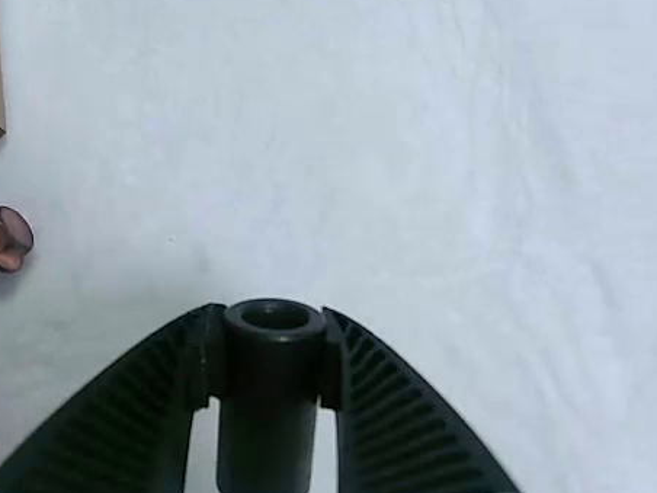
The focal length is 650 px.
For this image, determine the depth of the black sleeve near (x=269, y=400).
Around 123 mm.

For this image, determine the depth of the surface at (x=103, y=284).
Around 192 mm.

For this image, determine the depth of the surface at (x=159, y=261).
Around 192 mm.

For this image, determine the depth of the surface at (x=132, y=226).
Around 194 mm.

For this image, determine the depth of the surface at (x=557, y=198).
Around 186 mm.

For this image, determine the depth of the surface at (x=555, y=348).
Around 179 mm.

